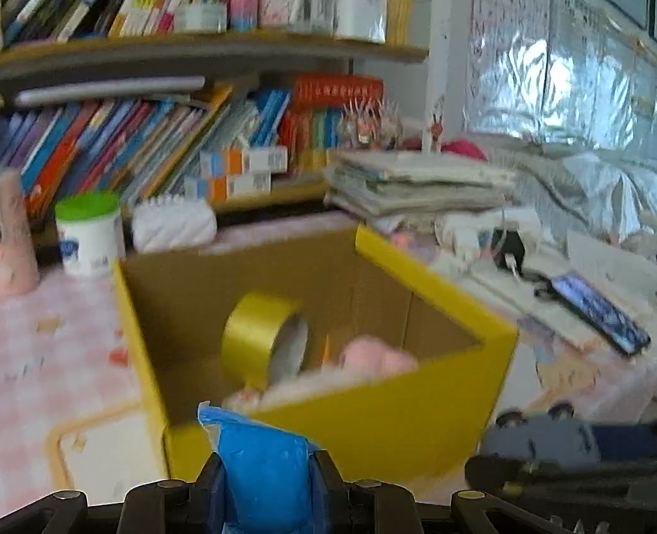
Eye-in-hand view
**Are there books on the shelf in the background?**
Yes, there are many books on the shelf.

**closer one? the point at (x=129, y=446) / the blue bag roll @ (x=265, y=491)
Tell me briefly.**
The blue bag roll @ (x=265, y=491) is closest.

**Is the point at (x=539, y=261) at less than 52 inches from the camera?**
yes

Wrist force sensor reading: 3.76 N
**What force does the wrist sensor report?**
The wrist sensor reports a force of 3.76 N.

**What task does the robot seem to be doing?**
Putting items into a box

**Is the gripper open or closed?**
The gripper is closed around an object.

